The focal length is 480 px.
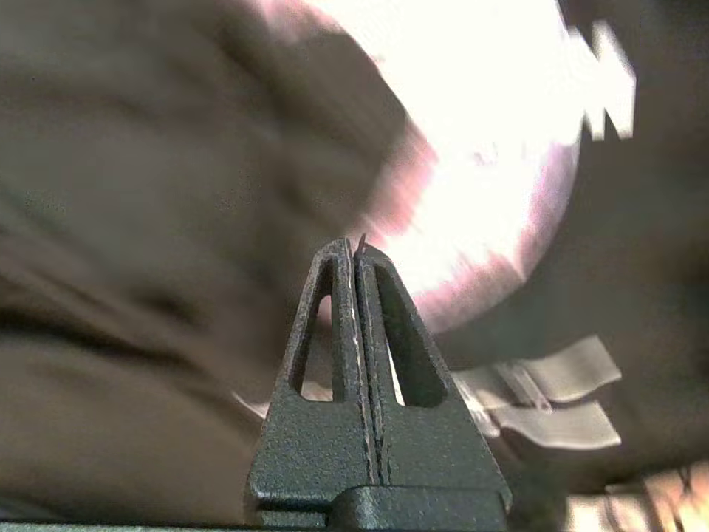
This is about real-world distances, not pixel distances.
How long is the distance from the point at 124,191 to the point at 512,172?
12.9cm

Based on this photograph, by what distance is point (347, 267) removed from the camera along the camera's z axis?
116 mm

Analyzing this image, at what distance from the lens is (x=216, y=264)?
0.159 metres

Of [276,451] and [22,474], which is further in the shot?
[22,474]

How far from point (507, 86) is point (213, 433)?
0.518 feet

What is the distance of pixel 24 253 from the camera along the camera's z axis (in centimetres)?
15.0

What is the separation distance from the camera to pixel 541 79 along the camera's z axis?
0.165 m

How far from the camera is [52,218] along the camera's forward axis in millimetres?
152

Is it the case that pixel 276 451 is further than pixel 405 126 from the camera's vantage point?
No

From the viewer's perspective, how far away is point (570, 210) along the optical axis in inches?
6.69

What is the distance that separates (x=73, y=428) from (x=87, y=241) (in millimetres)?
68

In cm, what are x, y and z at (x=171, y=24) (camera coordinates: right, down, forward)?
(-5.8, -7.7, 14.9)

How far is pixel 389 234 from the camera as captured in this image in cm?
15.9

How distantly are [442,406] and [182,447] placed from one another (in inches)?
4.92

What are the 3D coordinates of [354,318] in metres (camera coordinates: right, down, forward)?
(0.000, 0.011, 0.102)

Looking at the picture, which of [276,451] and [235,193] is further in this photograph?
[235,193]

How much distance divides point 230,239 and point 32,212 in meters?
0.067

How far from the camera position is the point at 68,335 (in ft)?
0.517

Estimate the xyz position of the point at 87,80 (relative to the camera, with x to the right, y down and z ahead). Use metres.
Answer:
(-0.087, -0.060, 0.149)

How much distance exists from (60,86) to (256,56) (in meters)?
0.065

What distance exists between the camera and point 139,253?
0.156 m
